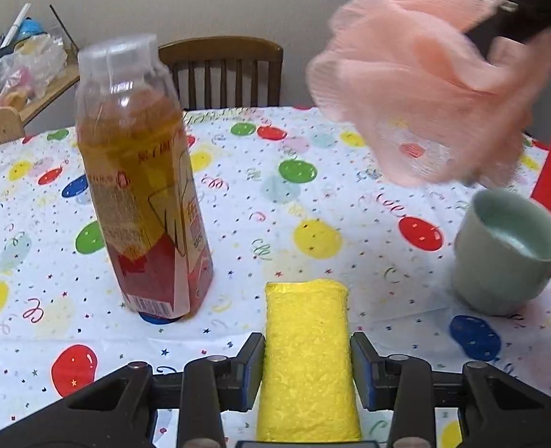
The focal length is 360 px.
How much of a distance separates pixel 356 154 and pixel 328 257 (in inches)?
7.90

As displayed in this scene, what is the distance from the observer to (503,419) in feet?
0.18

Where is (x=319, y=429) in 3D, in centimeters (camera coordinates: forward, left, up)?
(10.4, -1.4, -6.8)

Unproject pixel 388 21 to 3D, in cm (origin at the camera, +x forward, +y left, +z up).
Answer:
(12.5, -4.3, 8.4)

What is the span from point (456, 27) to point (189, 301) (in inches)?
9.01

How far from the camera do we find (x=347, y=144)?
1.547 ft

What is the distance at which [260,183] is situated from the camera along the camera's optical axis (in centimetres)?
39.4

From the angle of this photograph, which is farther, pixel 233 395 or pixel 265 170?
pixel 265 170

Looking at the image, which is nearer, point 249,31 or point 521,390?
point 521,390

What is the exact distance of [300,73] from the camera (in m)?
1.17

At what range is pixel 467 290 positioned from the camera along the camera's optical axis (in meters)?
0.25

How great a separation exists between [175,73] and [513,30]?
1.18 m

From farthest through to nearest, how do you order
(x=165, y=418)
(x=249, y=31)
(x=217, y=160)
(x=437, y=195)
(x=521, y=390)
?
(x=249, y=31)
(x=217, y=160)
(x=437, y=195)
(x=165, y=418)
(x=521, y=390)

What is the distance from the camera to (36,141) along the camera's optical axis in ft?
1.73

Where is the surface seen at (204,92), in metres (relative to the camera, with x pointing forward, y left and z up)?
(1.168, 0.248, 0.454)

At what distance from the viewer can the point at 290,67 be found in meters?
1.16

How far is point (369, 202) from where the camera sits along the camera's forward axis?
36.9cm

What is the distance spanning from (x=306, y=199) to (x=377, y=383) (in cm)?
28.7

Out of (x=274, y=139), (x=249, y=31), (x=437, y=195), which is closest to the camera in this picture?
(x=437, y=195)

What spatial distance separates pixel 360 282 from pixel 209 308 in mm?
120

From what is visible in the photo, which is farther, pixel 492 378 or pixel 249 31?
pixel 249 31

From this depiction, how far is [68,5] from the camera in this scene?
891 millimetres

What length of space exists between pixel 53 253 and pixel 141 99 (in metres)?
0.22
